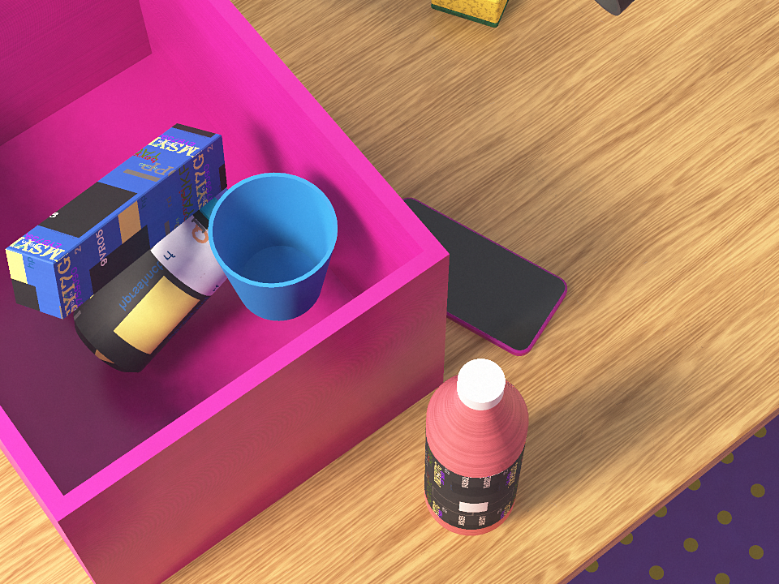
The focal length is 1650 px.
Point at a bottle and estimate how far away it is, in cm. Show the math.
Pixel: (474, 448)
Edges: (425, 439), (523, 455)
Apparent span = sqrt((523 - 425)**2 + (455 - 439)**2) = 99 px
True span ~ 6.6 cm
Depth = focal length * true span / apparent span = 1650 * 6.6 / 99 = 110.0 cm
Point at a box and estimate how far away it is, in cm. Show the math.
Pixel: (116, 221)
Edges: (93, 185), (144, 252)
Apparent span = sqrt((144 - 93)**2 + (252 - 185)**2) = 84 px
True span ~ 5.6 cm
Depth = focal length * true span / apparent span = 1650 * 5.6 / 84 = 110.0 cm
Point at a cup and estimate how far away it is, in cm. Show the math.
Pixel: (274, 242)
Edges: (249, 308), (289, 174)
Apparent span = sqrt((289 - 249)**2 + (308 - 174)**2) = 140 px
True span ~ 10.0 cm
Depth = focal length * true span / apparent span = 1650 * 10.0 / 140 = 117.9 cm
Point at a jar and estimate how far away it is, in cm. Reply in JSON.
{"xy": [152, 296], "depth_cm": 119.4}
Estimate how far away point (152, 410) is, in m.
1.26
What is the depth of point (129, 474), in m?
1.01
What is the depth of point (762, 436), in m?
2.04
